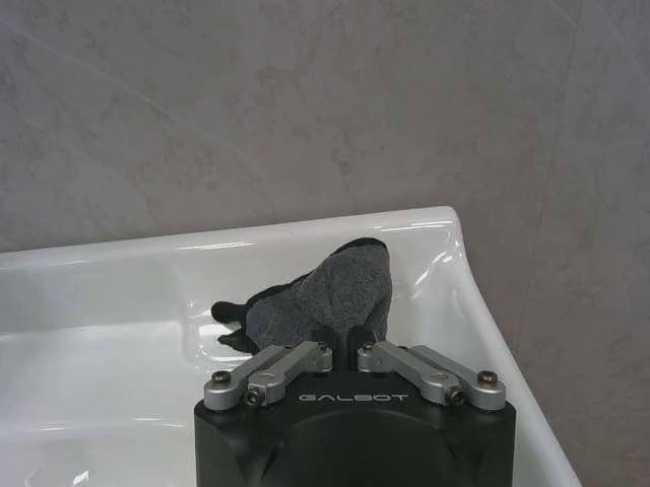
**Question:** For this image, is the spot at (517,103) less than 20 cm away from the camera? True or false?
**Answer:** False

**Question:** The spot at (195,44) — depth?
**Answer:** 25.2 cm

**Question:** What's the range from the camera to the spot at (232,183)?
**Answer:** 30.7 cm

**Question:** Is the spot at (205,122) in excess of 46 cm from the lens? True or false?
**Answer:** False

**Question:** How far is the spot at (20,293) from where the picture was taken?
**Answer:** 33.0 cm

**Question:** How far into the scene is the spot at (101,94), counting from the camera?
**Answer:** 27.1 cm

